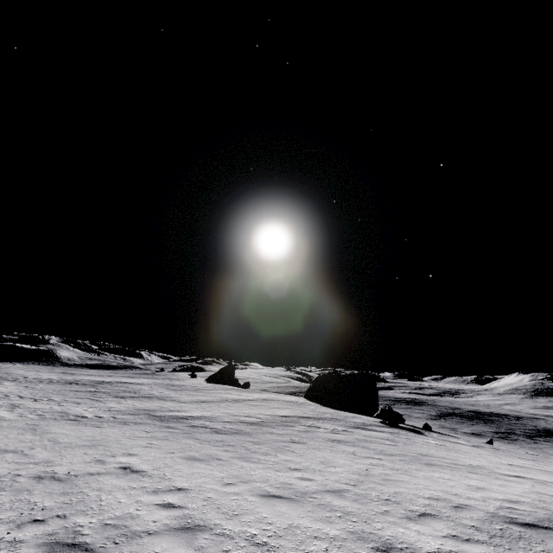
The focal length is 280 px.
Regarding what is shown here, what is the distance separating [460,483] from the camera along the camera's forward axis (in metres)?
9.12

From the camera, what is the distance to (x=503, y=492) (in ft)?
28.1

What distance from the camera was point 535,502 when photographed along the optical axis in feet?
25.7

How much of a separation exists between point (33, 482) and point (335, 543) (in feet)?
24.0

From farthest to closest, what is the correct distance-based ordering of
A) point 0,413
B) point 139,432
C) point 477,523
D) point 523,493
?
1. point 0,413
2. point 139,432
3. point 523,493
4. point 477,523

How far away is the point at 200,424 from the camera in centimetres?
1700

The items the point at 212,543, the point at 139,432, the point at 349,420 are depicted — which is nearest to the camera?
the point at 212,543

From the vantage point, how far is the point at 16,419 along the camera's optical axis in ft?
50.7

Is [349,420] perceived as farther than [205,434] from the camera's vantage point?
Yes

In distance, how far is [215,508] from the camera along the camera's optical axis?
19.2 feet

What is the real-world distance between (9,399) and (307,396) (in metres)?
37.9

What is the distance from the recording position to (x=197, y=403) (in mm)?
28703

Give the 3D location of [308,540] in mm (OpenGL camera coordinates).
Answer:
(570, -4643, -4863)

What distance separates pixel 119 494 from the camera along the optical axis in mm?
6277

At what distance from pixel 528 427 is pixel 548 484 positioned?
79.9m

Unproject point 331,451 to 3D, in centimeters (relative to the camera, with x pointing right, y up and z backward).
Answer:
(246, -786, -1242)

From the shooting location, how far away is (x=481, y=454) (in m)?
16.0

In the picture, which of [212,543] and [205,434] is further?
[205,434]

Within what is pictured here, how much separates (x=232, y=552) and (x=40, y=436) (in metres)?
12.2

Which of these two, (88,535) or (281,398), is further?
(281,398)

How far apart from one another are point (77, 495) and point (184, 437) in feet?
24.6

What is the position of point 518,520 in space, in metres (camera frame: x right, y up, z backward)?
(5.67, -5.71, -6.46)

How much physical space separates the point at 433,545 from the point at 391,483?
3834mm
